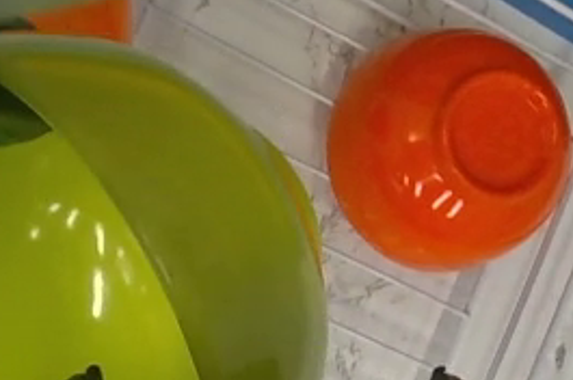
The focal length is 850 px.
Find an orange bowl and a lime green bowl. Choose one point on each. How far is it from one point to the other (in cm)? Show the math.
Orange bowl: pixel (448, 137), depth: about 33.1 cm
Lime green bowl: pixel (200, 201), depth: about 13.0 cm
Offset in the image plane: about 9.1 cm
Depth offset = 33.1 - 13.0 = 20.1 cm
Straight-line distance = sqrt(offset in the image plane^2 + depth offset^2) = sqrt(9.1^2 + 20.1^2) = 22.1 cm
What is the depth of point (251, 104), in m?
0.39
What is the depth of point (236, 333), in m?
0.13
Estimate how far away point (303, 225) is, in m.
0.16
